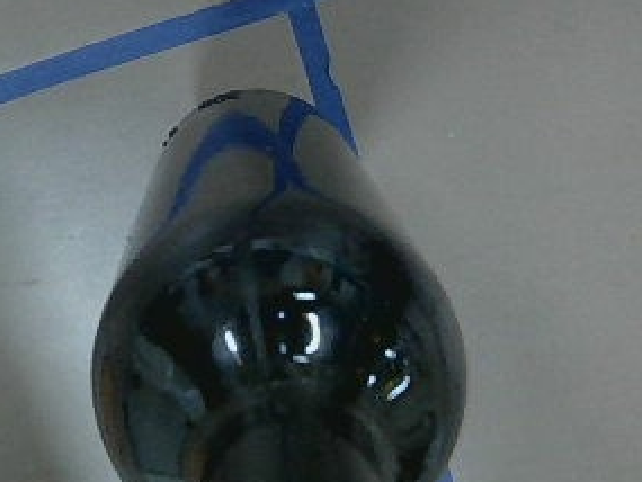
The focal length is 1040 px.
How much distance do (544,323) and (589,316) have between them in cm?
1.7

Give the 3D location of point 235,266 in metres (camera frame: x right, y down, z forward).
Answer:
(-0.016, 0.005, 0.191)

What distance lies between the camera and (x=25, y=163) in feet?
1.25

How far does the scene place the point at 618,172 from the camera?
0.39m

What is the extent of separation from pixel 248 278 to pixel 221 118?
134mm

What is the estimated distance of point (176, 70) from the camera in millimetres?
372

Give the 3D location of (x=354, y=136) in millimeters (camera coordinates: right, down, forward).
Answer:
(12, -38, 380)

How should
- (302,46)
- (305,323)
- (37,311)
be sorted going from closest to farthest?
1. (305,323)
2. (302,46)
3. (37,311)

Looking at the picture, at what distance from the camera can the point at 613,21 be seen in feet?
1.22

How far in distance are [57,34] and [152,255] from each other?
0.632 feet

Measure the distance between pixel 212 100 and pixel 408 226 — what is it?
0.09 meters

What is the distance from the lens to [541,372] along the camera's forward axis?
412mm

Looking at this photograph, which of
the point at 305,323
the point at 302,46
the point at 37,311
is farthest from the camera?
the point at 37,311

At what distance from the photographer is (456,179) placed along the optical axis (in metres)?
0.39

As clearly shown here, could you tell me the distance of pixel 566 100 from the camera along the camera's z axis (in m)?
0.38

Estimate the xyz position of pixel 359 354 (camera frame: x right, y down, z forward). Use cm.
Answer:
(0.7, 2.1, 19.1)

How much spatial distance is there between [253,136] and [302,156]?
0.081ft

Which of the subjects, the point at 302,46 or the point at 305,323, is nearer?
the point at 305,323

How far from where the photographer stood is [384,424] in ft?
0.64

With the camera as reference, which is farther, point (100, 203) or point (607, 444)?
point (607, 444)

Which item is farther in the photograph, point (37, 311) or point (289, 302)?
point (37, 311)

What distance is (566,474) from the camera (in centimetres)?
42.6

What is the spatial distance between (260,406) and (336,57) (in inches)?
8.53
